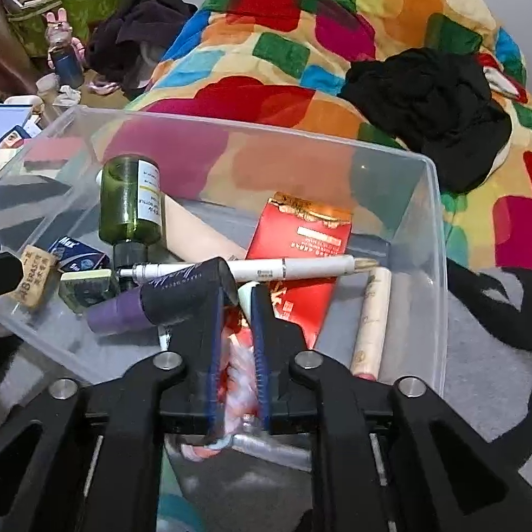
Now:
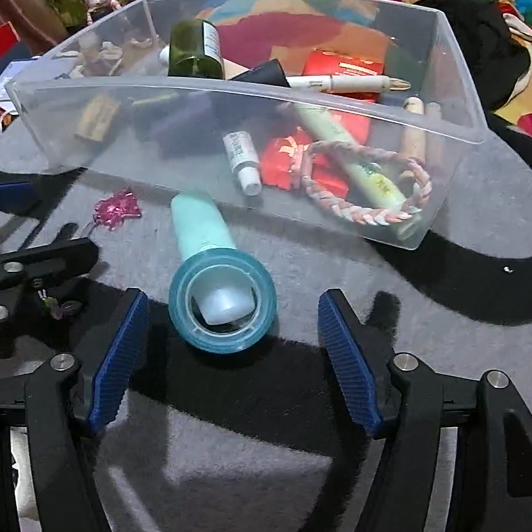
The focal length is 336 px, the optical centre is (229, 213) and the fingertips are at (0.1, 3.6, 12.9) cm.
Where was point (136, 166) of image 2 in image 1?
[72, 344]
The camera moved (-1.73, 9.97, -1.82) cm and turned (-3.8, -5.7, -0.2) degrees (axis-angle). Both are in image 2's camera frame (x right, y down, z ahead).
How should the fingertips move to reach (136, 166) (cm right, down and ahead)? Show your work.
Same point in image 1: (72, 344)
Lens distortion: too large to triangulate
Estimated depth ≈ 18.6 cm
Right of the camera ≈ -5.3 cm
Down from the camera ≈ -2.7 cm
From the fingertips = (right, down, depth) - fingertips = (-5.3, -2.7, 18.6) - (0.1, 3.6, 12.9) = (-5.4, -6.3, 5.7) cm
Between the fingers? no
